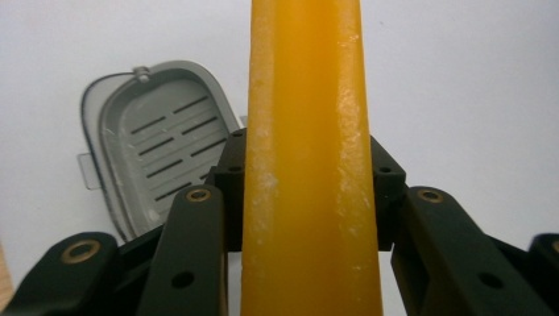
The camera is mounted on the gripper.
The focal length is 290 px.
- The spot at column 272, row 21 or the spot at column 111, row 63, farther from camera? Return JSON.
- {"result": "spot at column 111, row 63"}
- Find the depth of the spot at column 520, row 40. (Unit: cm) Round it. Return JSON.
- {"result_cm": 32}
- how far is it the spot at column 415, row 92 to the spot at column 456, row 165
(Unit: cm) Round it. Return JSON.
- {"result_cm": 8}
